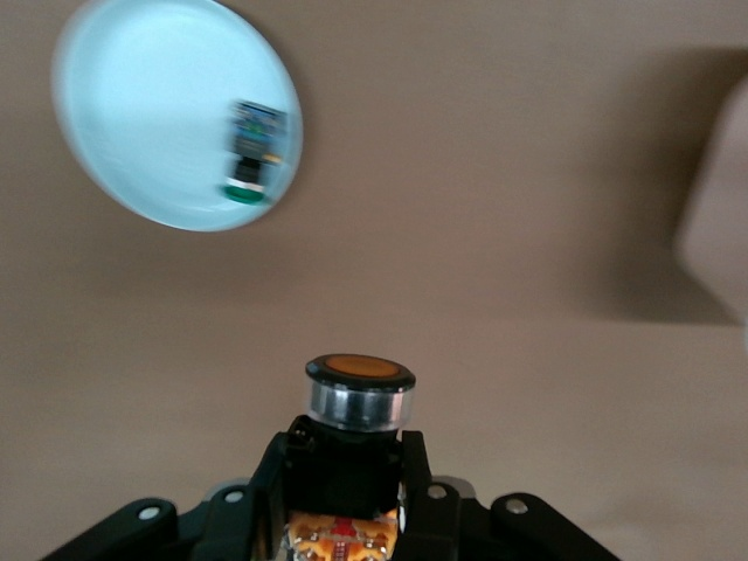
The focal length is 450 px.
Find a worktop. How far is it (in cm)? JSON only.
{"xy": [491, 209], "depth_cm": 41.5}
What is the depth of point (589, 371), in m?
0.502
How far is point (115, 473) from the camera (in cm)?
56.9
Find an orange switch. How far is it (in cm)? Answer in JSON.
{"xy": [358, 403], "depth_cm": 13.2}
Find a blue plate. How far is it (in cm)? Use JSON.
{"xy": [130, 105], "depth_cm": 36.9}
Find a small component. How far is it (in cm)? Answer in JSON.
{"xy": [251, 151], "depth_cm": 36.1}
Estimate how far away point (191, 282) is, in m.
0.447
